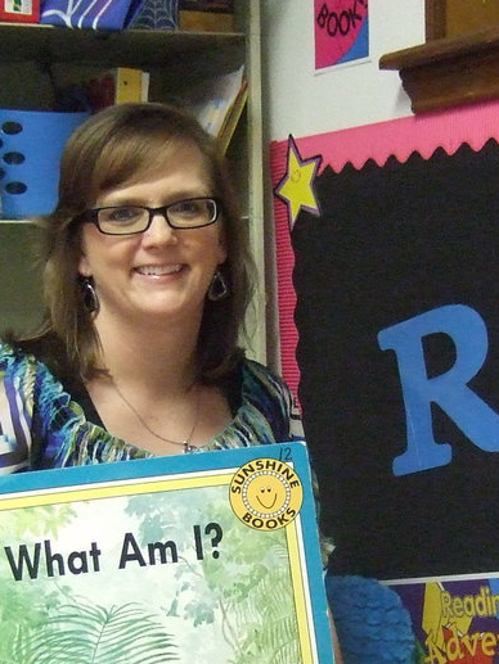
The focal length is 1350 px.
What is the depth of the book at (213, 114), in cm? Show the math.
Edges: (225, 73), (225, 152)
Actual size ≈ 12.8 cm
Size in pixels = 152 − 73 = 79 px
Distance = focal length × actual size / size in pixels = 1350 × 12.8 / 79 = 218.7 cm
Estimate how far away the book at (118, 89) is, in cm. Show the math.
Edges: (87, 92), (150, 81)
Actual size ≈ 10.2 cm
Size in pixels = √((150 − 87)² + (92 − 81)²) = 64 px
Distance = focal length × actual size / size in pixels = 1350 × 10.2 / 64 = 215.2 cm
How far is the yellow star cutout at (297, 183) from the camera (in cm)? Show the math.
Edges: (293, 139), (291, 229)
Actual size ≈ 14.2 cm
Size in pixels = √((293 − 291)² + (229 − 139)²) = 90 px
Distance = focal length × actual size / size in pixels = 1350 × 14.2 / 90 = 213.0 cm
